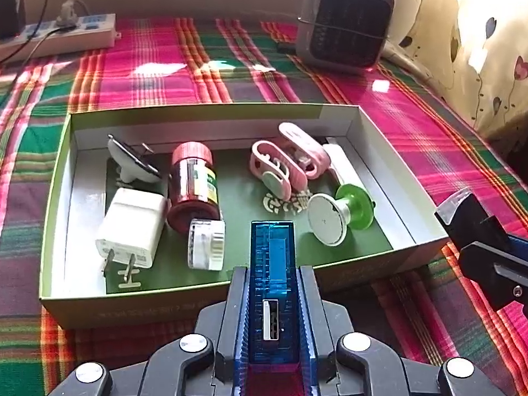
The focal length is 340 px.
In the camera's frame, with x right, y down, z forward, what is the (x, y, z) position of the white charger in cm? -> (-7.5, 2.0, 17.5)
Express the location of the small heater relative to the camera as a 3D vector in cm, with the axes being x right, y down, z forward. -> (9.4, -20.9, 37.8)
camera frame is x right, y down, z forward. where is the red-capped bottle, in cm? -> (-4.4, -0.3, 19.1)
